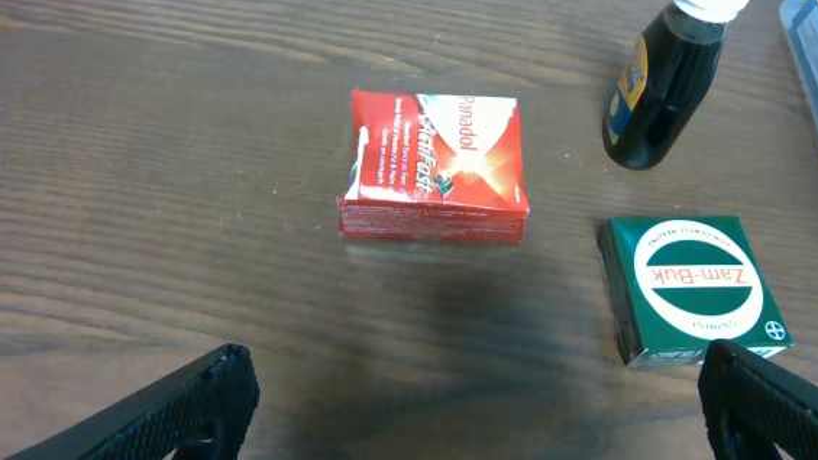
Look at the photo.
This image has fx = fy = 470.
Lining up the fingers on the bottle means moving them 9.4 centimetres right and 2.5 centimetres up.
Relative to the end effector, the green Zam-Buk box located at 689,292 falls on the right.
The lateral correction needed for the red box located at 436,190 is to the left.
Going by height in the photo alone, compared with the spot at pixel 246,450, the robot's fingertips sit higher.
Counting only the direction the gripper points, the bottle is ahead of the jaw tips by 15.3 centimetres.
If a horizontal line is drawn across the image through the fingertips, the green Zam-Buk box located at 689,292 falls above it.
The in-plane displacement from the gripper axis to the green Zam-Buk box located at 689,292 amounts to 9.5 centimetres right and 5.0 centimetres down.
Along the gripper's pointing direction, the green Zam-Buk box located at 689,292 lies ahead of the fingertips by 9.0 centimetres.
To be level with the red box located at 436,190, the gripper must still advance 11.9 centimetres.
